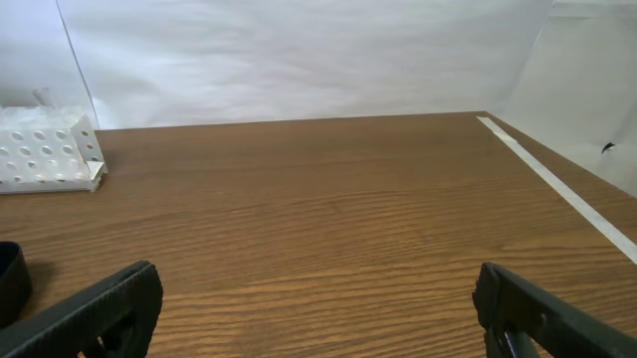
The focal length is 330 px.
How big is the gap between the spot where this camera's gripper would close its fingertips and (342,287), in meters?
0.218

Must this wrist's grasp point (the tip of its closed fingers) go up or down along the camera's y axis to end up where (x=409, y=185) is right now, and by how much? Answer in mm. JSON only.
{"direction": "up", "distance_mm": 25}

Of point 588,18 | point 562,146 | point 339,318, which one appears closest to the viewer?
point 339,318

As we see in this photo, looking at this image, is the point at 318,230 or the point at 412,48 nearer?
the point at 318,230

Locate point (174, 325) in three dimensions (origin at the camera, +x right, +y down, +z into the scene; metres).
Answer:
(-0.118, 0.117, 0.263)

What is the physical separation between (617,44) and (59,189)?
906mm

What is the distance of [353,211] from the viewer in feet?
1.313

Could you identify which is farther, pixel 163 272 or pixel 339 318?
pixel 163 272

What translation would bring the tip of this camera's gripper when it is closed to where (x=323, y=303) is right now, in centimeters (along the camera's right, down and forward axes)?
(0.4, 7.9, 19.0)

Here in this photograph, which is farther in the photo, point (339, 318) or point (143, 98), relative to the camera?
point (143, 98)

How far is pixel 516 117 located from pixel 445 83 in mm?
210

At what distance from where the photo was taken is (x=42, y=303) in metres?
0.274

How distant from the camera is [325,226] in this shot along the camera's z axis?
375 mm

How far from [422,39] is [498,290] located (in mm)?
608

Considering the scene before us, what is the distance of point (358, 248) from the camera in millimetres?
348

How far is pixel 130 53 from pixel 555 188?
674 millimetres

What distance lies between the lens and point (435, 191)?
44.6cm

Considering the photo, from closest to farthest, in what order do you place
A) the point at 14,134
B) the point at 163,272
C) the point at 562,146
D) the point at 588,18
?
the point at 163,272 < the point at 14,134 < the point at 588,18 < the point at 562,146

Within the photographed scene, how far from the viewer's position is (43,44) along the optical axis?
0.478 metres

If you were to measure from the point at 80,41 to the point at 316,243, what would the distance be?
18.60 inches

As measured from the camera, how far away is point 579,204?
0.434 metres

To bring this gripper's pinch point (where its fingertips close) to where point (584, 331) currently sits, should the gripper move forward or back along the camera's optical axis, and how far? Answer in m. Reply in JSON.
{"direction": "back", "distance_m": 0.038}

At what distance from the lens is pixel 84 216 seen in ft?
1.228

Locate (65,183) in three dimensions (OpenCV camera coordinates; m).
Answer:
(-0.320, 0.001, 0.407)

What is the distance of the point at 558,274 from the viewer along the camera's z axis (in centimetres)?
32.8

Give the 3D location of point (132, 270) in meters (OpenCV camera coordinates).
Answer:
(-0.050, 0.024, 0.087)

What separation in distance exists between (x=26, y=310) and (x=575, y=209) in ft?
1.990
